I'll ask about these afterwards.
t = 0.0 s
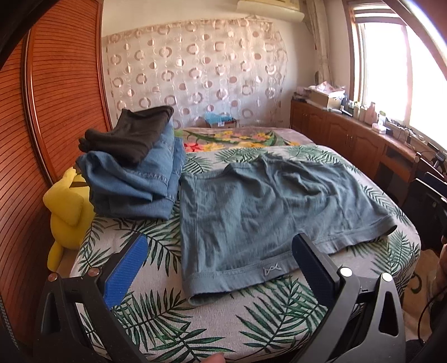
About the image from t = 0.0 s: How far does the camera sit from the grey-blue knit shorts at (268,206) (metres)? About 0.272 metres from the camera.
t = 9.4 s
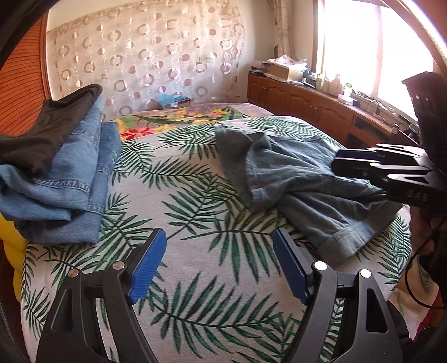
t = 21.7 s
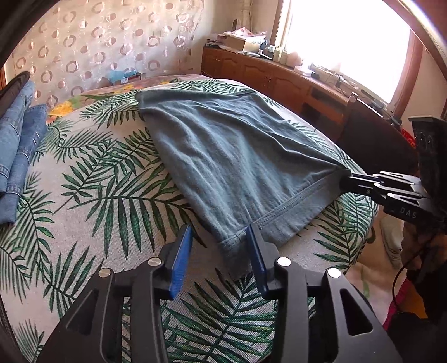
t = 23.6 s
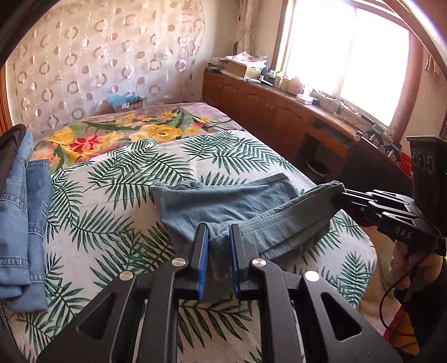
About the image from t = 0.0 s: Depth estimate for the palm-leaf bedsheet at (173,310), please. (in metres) Its depth is about 0.148 metres.
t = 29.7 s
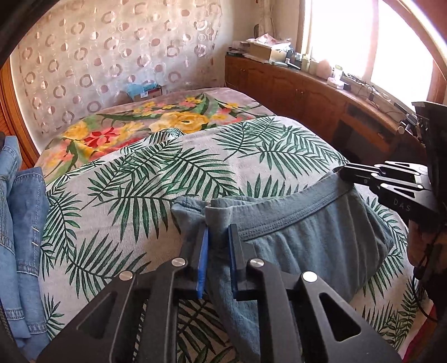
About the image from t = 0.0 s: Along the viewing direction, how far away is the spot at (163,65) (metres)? Roughly 1.477 metres from the viewpoint.
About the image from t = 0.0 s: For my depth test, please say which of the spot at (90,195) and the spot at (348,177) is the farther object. The spot at (348,177) is deeper.
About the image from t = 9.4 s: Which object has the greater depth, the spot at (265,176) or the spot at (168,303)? The more distant is the spot at (265,176).
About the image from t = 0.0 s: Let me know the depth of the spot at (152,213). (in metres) Roughly 0.247 metres from the viewpoint.
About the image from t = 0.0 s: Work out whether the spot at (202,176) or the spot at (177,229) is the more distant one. The farther one is the spot at (202,176).
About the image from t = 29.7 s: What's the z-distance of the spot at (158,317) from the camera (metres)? Roughly 0.044 metres from the viewpoint.
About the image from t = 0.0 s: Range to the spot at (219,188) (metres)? Looks like 0.317 metres.
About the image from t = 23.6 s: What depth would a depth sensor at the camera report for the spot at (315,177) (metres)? Approximately 1.269 metres.
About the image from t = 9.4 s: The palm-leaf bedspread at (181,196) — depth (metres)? Estimated at 0.207 metres.
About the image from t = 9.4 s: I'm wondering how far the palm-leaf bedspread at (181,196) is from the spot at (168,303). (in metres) Just about 0.126 metres.
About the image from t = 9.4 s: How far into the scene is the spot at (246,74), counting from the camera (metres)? Looks like 1.763 metres.
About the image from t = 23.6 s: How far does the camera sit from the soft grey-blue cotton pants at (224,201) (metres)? Maybe 0.213 metres.
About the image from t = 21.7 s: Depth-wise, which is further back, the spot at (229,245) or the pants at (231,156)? The pants at (231,156) lies farther out.
